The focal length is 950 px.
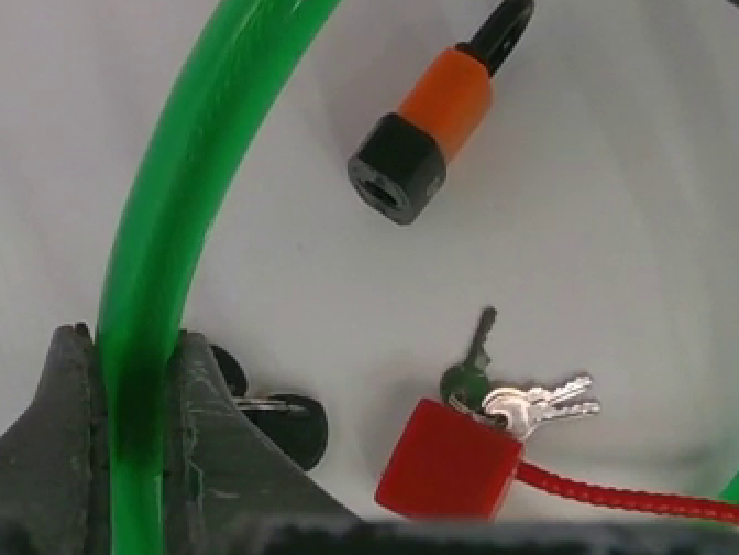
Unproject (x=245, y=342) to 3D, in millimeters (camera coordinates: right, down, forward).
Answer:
(-41, 21, 304)

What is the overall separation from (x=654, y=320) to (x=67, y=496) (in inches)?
9.43

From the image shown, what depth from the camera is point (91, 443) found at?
95mm

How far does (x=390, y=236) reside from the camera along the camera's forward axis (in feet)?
0.996

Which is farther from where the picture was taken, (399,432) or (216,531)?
(399,432)

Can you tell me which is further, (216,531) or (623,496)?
(623,496)

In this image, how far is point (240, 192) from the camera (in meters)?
0.309

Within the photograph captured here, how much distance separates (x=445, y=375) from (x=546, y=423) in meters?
0.031

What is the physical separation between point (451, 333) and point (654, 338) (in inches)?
2.19

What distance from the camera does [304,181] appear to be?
12.11 inches

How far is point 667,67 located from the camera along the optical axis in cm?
30.2

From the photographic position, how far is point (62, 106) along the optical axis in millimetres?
318

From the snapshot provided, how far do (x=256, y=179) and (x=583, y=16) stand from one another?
0.367ft

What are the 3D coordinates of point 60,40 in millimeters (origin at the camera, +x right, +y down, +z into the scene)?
(-110, -85, 321)

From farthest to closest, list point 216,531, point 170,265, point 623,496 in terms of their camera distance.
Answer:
point 623,496, point 170,265, point 216,531

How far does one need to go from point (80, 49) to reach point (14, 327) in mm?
101

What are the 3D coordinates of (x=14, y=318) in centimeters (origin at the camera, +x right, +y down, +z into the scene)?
(-12.2, 1.5, 31.1)

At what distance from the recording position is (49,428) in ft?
0.316

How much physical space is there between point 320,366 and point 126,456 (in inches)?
6.94

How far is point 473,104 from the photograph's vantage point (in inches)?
10.62

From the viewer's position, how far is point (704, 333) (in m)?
0.294

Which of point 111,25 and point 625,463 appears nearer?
point 625,463

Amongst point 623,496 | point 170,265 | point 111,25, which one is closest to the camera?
point 170,265
